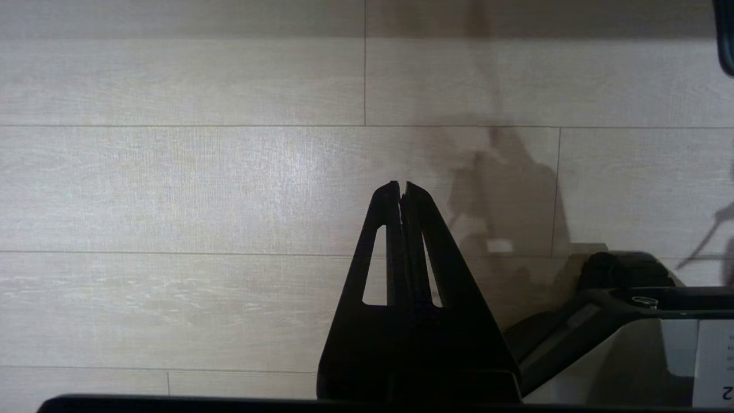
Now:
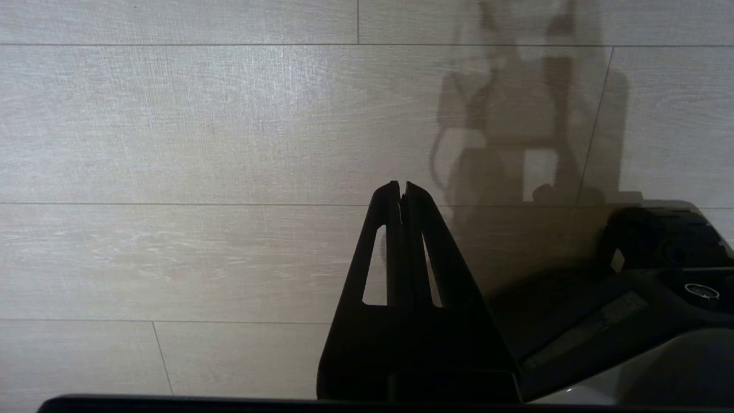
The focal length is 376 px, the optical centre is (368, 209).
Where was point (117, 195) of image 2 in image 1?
[158, 245]
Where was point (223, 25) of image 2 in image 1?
[263, 112]
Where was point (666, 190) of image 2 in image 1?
[626, 242]
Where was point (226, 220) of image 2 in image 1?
[248, 268]
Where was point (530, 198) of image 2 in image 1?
[511, 249]
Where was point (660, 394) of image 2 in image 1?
[623, 386]
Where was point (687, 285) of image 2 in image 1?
[633, 297]
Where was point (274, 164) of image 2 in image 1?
[293, 219]
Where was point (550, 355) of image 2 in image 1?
[529, 363]
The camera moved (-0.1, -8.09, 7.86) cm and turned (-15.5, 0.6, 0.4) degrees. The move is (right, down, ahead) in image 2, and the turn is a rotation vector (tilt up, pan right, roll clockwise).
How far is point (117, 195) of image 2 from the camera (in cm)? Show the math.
Same point in image 1: (158, 245)
Lens distortion: small
Corrected for the turn = (158, 245) rotated by (15.5, -0.6, -0.4) degrees = (150, 144)
Disparity in y = 144 - 195 = -51 px
Pixels from centre = 144 - 209 = -65 px
Depth = (focal length * move down - pixels from centre * move ahead) / disparity = (376 * (-8.09) - (-65) * 7.86) / (-51) = (-3041.84 - (-510.9)) / (-51) = -2530.94 / (-51) = 49.6 cm
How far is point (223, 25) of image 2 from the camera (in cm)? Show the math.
Same point in image 1: (263, 112)
Lens distortion: small
Corrected for the turn = (263, 112) rotated by (15.5, -0.6, -0.4) degrees = (245, -7)
Disparity in y = -7 - 25 = -32 px
Pixels from centre = -7 - 209 = -216 px
Depth = (focal length * move down - pixels from centre * move ahead) / disparity = (376 * (-8.09) - (-216) * 7.86) / (-32) = (-3041.84 - (-1697.76)) / (-32) = -1344.08 / (-32) = 42.0 cm
